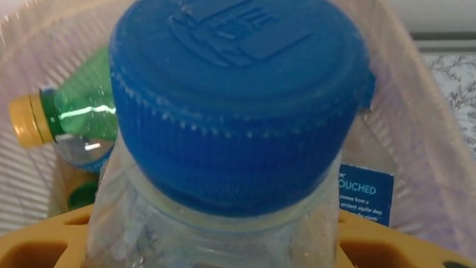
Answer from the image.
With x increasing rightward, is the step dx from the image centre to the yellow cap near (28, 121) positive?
no
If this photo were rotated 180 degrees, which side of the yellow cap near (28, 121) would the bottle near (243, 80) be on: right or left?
left
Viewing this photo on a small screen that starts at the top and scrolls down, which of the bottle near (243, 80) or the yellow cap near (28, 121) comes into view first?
the bottle
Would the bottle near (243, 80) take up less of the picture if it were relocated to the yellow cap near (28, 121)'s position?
yes
